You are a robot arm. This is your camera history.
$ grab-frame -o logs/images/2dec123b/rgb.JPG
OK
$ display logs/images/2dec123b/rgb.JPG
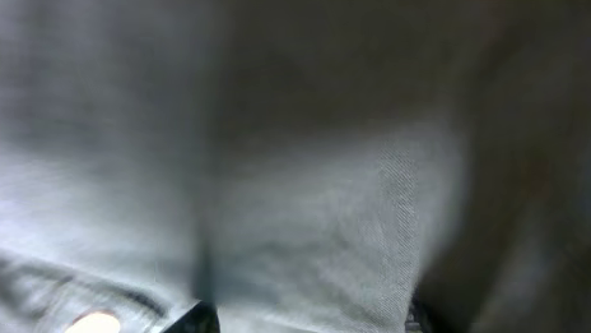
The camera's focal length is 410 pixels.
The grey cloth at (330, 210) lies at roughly 0.100 metres from the camera.
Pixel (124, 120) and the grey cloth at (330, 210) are 0.053 metres apart.
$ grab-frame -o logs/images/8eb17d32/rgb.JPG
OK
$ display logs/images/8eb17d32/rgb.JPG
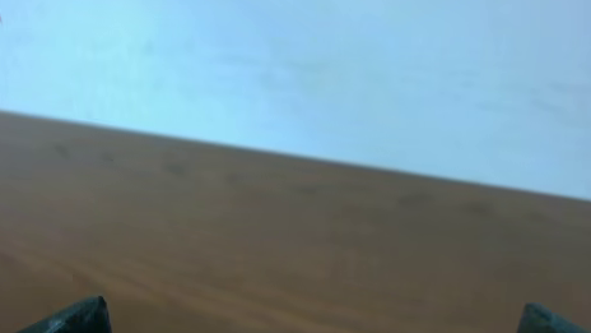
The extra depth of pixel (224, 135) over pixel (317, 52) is 0.090 metres.
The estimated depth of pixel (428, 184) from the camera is 0.580 metres.
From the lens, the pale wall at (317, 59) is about 0.579 metres away.
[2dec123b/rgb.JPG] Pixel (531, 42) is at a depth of 0.078 metres.
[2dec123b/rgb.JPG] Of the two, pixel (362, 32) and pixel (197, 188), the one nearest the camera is pixel (362, 32).
